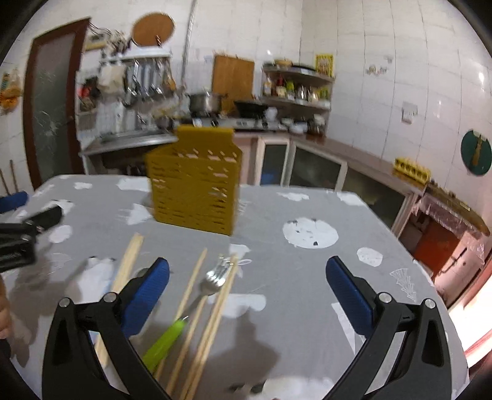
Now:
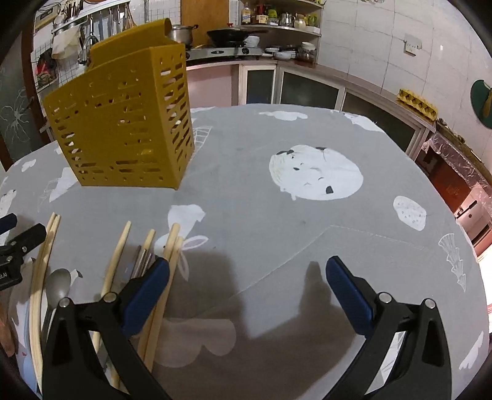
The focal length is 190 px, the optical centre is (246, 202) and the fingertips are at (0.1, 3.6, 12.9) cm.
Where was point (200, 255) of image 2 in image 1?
[248, 267]
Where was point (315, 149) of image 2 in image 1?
[311, 220]
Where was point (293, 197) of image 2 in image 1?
[295, 246]
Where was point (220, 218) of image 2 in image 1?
[257, 251]
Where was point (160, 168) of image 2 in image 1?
[224, 222]
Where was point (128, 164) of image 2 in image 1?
[204, 217]
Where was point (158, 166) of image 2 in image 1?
[223, 222]
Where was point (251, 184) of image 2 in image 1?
[273, 237]
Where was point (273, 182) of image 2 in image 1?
[284, 237]
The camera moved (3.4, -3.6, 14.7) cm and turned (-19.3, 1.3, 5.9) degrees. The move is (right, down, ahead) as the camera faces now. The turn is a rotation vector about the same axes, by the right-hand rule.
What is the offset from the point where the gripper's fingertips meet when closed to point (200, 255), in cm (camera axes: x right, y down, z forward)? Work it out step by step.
Match in image 1: (248, 267)
Lens distortion: too large to triangulate
Depth by eye ≈ 12.9 cm
Right of the camera ≈ -3.3 cm
Down from the camera ≈ 3.8 cm
From the fingertips = (right, down, depth) - fingertips = (-3.3, 3.8, 12.9) - (0.1, 3.6, 12.9) = (-3.4, 0.2, 0.0) cm
If I closed now, would that point be between the fingertips? maybe
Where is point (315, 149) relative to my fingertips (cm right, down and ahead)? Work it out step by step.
Match in image 1: (311, 220)
Lens distortion: small
Corrected for the turn = (311, 220) rotated by (19.3, -1.3, -5.9) degrees = (306, 148)
Shift in x = 306 - 315 = -9 px, too small to triangulate
Depth by eye ≈ 22.5 cm
Right of the camera ≈ 8.9 cm
Down from the camera ≈ -6.7 cm
From the fingertips = (right, down, depth) - fingertips = (8.9, -6.7, 22.5) - (0.1, 3.6, 12.9) = (8.8, -10.3, 9.6) cm
If I closed now, would that point be between the fingertips? no
